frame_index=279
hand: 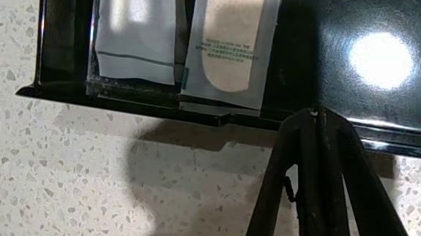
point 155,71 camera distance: 23.0 cm.
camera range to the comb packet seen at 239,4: 22.0 cm.
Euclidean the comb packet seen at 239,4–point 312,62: 4.3 cm.
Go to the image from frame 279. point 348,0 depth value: 21.9 cm.
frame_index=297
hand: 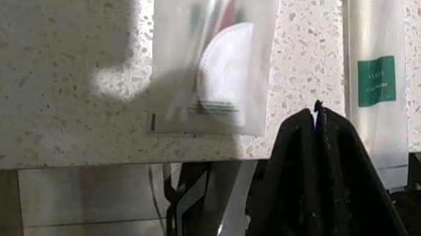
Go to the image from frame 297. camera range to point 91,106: 27.2 cm.
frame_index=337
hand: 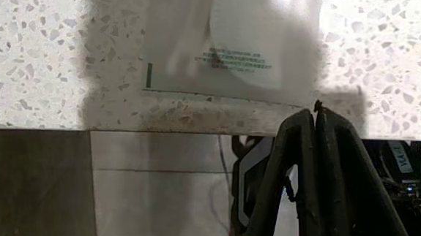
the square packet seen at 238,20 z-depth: 18.5 cm.
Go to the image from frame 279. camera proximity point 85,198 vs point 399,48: Point 399,48.
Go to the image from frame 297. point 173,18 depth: 26.4 cm.
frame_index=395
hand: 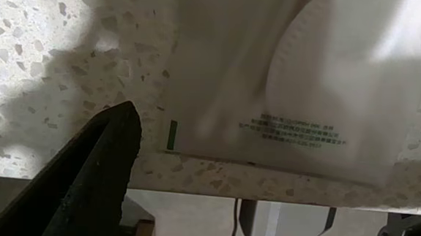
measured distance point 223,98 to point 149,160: 3.3 cm.
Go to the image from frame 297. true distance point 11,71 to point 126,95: 5.7 cm.
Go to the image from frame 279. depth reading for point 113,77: 23.8 cm.
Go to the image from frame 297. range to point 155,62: 27.0 cm.
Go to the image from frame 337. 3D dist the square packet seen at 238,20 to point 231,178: 102.2 cm.
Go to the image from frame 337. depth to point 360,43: 19.3 cm.
